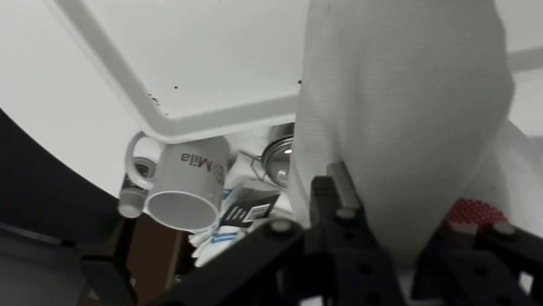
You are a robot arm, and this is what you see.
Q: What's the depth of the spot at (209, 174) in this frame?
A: 508 mm
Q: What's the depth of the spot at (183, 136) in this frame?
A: 502 mm
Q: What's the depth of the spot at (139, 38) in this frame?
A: 442 mm
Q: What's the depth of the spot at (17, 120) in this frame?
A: 556 mm
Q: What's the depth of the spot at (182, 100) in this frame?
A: 499 mm
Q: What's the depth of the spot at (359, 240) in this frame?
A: 117 mm
